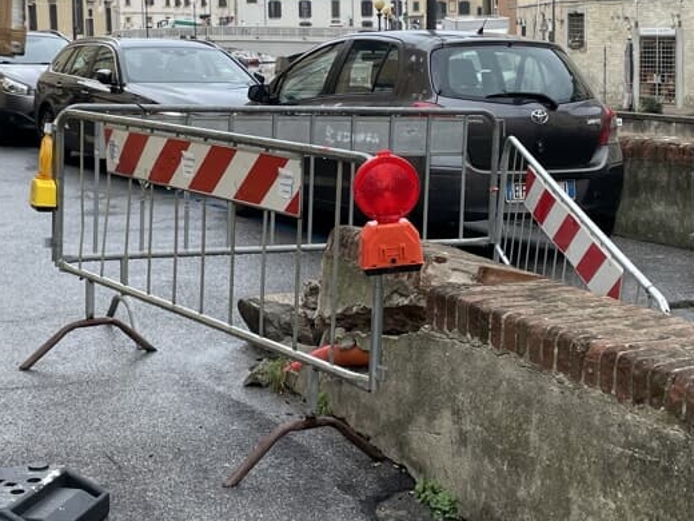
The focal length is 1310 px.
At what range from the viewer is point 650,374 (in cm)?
354

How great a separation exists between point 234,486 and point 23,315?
3193mm

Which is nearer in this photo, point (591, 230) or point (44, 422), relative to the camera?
point (44, 422)

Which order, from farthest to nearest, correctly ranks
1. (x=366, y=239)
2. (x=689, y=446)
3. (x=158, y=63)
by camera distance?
(x=158, y=63)
(x=366, y=239)
(x=689, y=446)

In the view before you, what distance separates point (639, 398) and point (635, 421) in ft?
0.21

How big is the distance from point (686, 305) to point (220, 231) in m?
2.89

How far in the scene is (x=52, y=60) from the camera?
61.2ft

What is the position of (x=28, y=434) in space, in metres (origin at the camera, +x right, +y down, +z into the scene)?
(-1.28, 0.70, 5.32)

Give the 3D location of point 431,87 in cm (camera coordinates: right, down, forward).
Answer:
(60, -123, 934)

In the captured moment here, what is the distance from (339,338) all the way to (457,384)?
89 cm

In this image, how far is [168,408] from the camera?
5679 mm

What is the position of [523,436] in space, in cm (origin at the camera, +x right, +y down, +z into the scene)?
(54, 53, 405)

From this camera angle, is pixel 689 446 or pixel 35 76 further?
pixel 35 76

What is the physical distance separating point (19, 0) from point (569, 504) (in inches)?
87.4

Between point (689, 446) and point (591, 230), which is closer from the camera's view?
point (689, 446)

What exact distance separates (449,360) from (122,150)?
103 inches

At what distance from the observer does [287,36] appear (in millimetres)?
75505

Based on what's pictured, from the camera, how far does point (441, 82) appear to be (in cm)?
936

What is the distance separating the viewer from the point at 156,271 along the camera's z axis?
738 cm

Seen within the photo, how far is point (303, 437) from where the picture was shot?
5286 millimetres

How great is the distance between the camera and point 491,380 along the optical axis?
4227 millimetres

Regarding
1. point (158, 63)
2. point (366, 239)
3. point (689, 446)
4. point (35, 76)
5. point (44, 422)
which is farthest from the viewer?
point (35, 76)

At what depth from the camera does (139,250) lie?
23.2 feet
